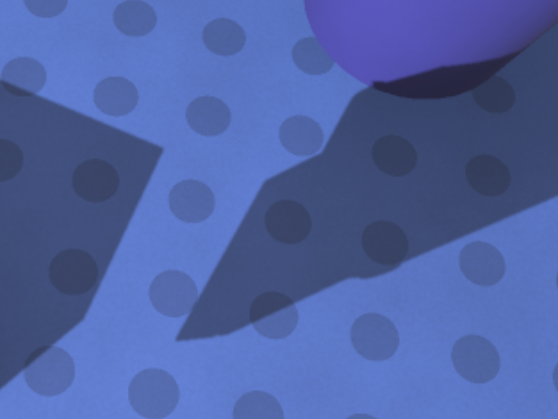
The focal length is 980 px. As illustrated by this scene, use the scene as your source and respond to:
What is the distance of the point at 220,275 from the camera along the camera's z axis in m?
0.197

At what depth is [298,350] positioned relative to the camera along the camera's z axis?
19.5cm

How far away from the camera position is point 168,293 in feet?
0.635

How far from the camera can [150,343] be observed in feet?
0.620

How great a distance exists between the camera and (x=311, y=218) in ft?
0.676

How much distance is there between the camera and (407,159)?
21.6cm
